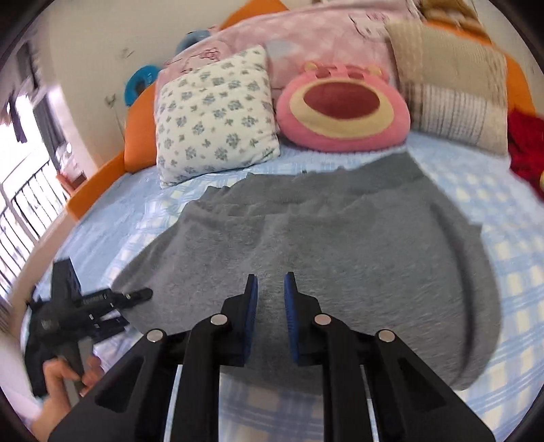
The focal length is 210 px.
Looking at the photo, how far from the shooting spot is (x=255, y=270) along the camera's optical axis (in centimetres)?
21.1

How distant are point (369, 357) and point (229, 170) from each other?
553 mm

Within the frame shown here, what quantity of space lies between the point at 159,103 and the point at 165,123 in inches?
4.39

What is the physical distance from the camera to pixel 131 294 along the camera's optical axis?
21.4 cm

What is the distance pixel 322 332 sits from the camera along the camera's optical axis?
7.2 centimetres

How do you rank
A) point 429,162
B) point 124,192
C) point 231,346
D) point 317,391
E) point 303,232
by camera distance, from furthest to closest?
point 124,192 > point 429,162 > point 303,232 > point 317,391 > point 231,346

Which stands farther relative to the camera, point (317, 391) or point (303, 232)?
point (303, 232)

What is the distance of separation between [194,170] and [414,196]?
527mm

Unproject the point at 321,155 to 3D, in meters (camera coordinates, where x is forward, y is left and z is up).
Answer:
(0.470, -0.114, 0.171)

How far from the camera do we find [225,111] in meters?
0.476

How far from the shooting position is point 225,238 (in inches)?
10.17

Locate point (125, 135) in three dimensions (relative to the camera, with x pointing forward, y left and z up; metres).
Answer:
(0.815, 0.777, 0.480)

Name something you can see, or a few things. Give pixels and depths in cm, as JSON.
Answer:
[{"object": "pink pillow", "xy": [342, 112], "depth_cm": 39.3}]

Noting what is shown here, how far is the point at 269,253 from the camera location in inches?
8.69

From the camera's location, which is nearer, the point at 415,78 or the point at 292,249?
the point at 292,249

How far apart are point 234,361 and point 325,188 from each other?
0.288 meters

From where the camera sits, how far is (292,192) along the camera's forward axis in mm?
318

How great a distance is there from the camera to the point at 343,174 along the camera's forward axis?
1.055 feet
